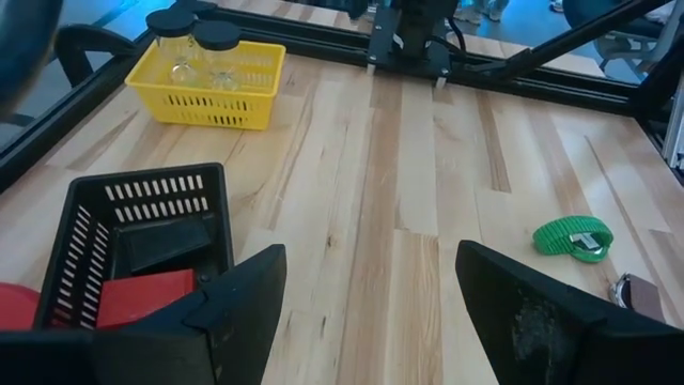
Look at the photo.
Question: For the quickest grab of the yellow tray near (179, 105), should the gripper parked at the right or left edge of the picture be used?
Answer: left

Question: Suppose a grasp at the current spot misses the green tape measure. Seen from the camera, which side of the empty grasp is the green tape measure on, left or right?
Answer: right

